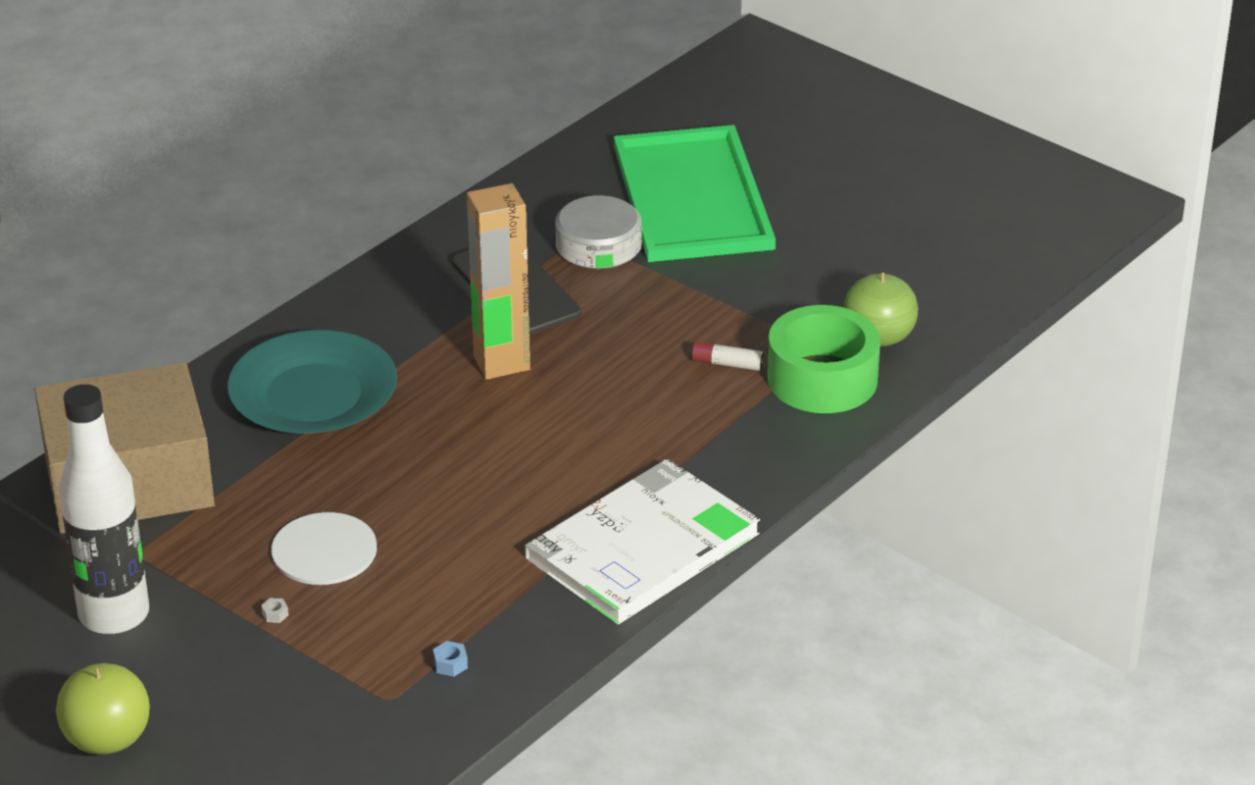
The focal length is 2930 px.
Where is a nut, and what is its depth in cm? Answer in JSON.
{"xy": [450, 653], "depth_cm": 244.2}
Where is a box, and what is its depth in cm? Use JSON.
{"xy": [140, 437], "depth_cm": 255.3}
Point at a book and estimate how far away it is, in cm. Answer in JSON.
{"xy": [642, 541], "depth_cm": 253.7}
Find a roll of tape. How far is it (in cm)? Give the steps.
Location: (819, 377)
Opposite edges: (769, 357), (878, 361)
Apparent size = √((878 − 769)² + (361 − 357)²) = 109 px
Physical size ≈ 10.0 cm
Distance from the camera = focal length × physical size / apparent size = 2930 × 10.0 / 109 = 268.8 cm
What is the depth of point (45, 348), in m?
3.873
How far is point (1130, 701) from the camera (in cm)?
334.4
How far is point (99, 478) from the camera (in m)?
2.380
